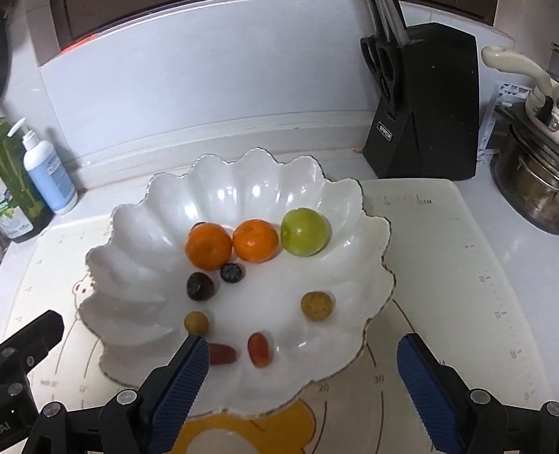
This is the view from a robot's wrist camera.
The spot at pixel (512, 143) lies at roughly 33 centimeters from the camera.
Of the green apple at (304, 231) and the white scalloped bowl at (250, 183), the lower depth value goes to the green apple.
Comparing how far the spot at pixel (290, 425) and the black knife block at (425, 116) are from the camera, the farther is the black knife block at (425, 116).
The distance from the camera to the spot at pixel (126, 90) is 36 centimeters.
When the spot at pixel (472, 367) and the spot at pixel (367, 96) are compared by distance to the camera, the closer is the spot at pixel (472, 367).
